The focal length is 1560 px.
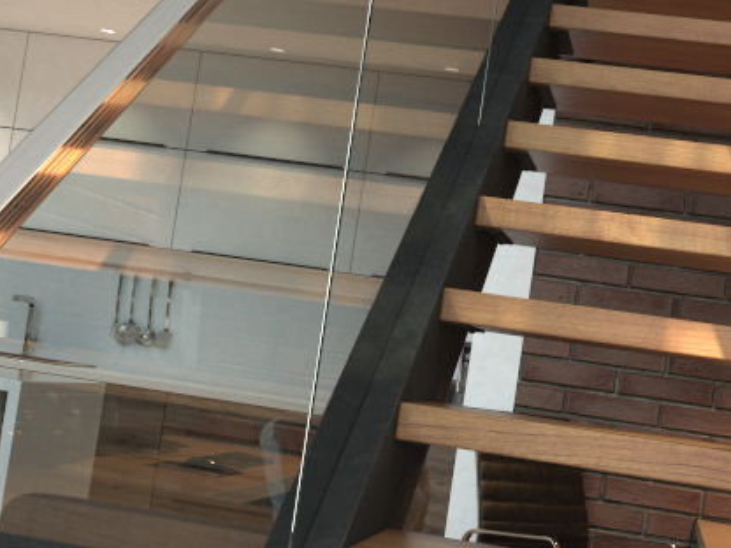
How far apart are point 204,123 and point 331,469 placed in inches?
30.5

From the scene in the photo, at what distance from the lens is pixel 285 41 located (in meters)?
1.45

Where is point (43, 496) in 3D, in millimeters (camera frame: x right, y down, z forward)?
(-210, 145, 1024)

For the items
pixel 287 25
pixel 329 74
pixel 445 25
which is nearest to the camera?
pixel 287 25

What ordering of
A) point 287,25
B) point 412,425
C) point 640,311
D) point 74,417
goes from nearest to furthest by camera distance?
point 74,417 → point 287,25 → point 412,425 → point 640,311

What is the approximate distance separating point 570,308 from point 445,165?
1.11 feet

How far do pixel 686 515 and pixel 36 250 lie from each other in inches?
159

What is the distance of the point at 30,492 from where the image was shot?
3.29 ft

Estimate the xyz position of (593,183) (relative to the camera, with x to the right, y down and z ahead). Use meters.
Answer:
(0.72, -0.28, 4.88)

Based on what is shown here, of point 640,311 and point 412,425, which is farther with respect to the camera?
point 640,311

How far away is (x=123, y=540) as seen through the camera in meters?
1.20

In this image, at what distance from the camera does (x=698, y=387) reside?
4.77m

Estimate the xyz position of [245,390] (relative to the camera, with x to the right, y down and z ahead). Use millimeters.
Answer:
(-114, 111, 1482)

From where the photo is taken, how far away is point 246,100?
1.36 meters

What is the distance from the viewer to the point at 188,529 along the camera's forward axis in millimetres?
1362

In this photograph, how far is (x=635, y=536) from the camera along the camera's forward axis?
4780 millimetres

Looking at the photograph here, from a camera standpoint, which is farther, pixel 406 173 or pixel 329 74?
pixel 406 173

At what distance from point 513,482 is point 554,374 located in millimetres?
472

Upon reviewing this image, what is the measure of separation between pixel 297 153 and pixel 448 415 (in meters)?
0.64

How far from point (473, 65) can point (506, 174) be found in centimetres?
37

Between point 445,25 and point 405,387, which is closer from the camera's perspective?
point 405,387

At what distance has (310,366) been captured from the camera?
1739 millimetres

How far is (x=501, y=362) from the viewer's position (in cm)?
489
